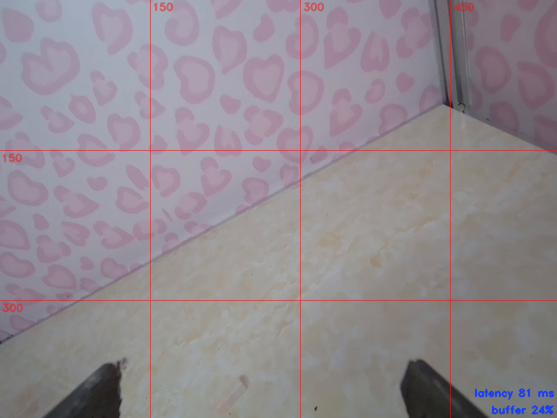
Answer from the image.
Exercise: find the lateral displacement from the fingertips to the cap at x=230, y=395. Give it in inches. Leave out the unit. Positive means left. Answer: 1.2
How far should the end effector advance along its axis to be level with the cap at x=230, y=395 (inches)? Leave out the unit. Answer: 5.9
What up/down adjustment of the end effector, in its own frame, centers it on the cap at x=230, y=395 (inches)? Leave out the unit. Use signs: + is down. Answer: 9.4
